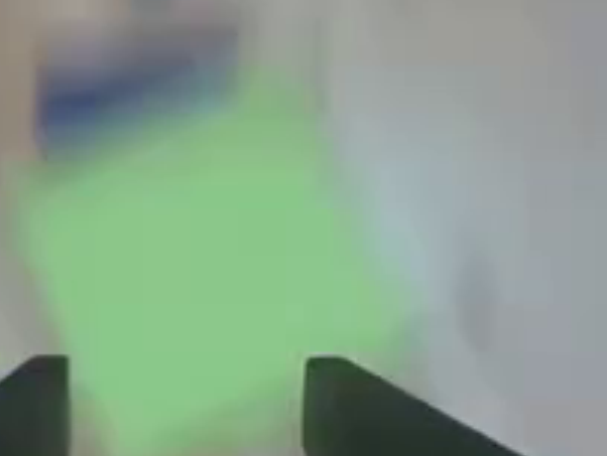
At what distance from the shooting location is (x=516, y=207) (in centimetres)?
24.3

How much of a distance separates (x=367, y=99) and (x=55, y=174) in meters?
0.079

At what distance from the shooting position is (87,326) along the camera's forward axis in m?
0.217

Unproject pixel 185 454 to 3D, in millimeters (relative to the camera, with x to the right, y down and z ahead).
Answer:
(-27, 50, 213)

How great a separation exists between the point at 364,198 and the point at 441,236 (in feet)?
0.066

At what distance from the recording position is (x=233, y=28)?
9.64 inches

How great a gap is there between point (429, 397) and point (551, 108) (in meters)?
0.077

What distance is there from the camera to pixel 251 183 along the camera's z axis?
0.230 m

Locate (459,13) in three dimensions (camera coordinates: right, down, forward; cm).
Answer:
(3.7, -5.3, 25.3)

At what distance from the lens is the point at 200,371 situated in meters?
0.218

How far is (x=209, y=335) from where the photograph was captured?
0.220m

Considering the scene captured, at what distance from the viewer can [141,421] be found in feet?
0.701

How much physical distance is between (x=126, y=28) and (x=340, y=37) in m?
0.054

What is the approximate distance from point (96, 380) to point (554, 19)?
14.4 centimetres

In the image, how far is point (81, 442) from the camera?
216mm

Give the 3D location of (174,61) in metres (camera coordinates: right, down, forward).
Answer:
(-0.033, -0.042, 0.240)

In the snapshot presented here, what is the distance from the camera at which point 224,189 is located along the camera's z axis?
22.8 cm
